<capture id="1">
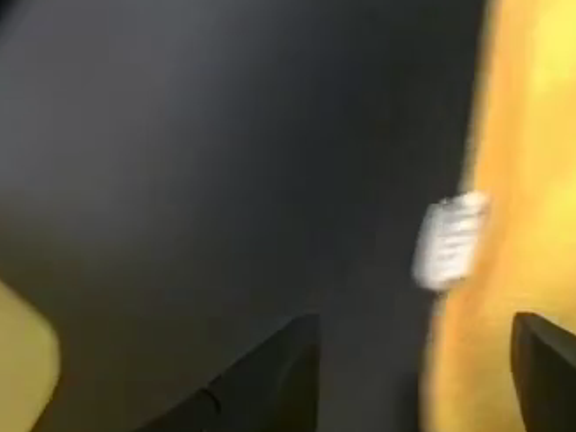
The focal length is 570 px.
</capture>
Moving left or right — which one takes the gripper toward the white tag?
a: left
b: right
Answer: b
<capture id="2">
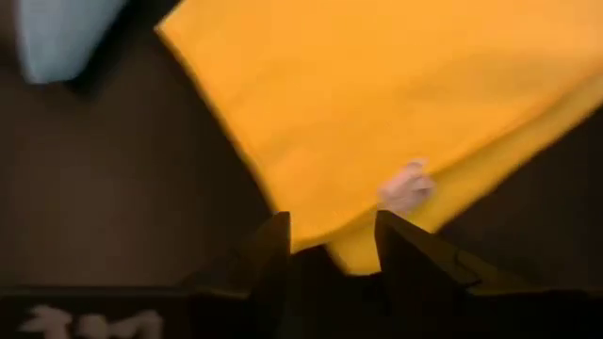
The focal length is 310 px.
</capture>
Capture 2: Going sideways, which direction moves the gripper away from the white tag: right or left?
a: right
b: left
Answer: b
